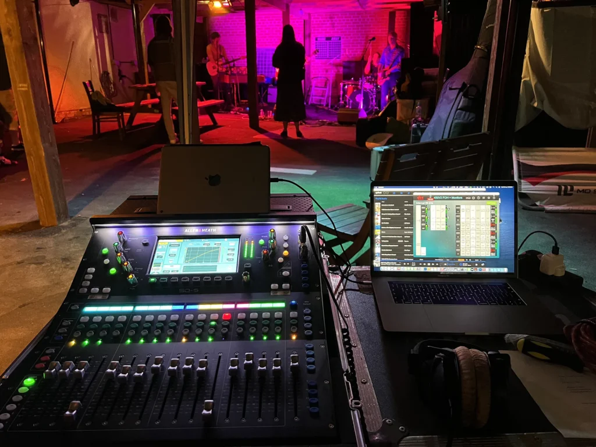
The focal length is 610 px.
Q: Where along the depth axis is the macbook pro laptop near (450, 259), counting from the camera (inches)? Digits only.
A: 50.3
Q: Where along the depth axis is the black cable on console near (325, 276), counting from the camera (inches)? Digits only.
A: 45.1
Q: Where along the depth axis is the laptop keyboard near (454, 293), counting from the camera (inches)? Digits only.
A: 48.1
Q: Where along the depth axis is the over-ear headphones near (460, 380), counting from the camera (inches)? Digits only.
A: 35.5
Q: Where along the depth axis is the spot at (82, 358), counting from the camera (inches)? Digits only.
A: 39.1
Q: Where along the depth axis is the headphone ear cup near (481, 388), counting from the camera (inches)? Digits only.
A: 35.4
